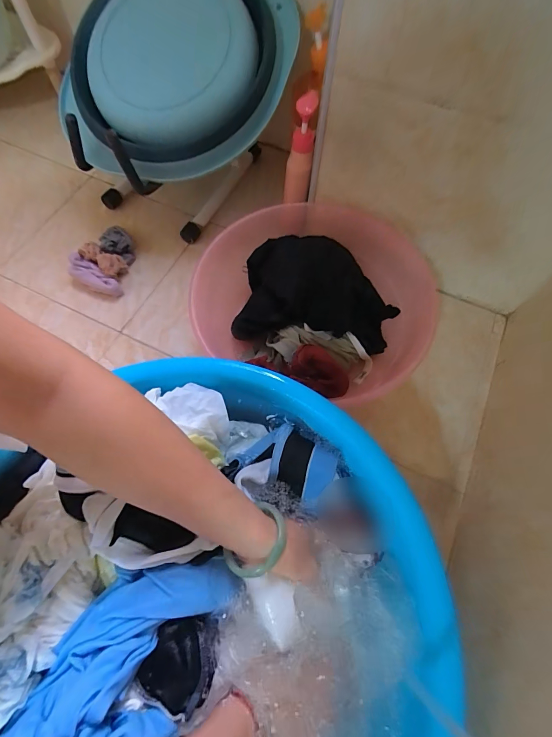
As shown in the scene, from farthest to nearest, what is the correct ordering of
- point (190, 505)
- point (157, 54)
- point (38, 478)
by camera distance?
point (157, 54), point (38, 478), point (190, 505)

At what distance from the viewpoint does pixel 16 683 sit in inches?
11.30

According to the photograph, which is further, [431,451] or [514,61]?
[431,451]

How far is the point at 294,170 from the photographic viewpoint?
57.8cm

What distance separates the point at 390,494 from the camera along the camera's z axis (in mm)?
368

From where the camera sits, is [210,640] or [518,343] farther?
[518,343]

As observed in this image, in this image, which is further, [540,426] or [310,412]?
[540,426]

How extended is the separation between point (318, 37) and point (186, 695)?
86.4 centimetres

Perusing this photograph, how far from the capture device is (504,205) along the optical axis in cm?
50.6

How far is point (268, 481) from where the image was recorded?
36.8 cm

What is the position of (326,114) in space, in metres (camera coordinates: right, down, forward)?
(0.073, -0.362, 0.486)

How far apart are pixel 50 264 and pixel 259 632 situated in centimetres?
72.7

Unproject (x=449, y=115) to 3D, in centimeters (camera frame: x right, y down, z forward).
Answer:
(21.1, -30.8, 41.5)

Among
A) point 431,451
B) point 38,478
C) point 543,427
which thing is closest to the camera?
point 38,478

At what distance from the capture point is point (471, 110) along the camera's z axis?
403 millimetres

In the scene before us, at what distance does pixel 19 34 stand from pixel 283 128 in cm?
59.1

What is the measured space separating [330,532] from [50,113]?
111.1cm

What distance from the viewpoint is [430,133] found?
447 millimetres

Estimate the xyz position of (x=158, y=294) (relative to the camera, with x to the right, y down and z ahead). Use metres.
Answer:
(-0.219, -0.137, 0.634)

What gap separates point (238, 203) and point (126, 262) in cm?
26.2

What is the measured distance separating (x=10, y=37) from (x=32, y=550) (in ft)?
3.390

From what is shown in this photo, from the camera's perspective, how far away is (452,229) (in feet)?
1.837

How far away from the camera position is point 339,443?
0.388 meters
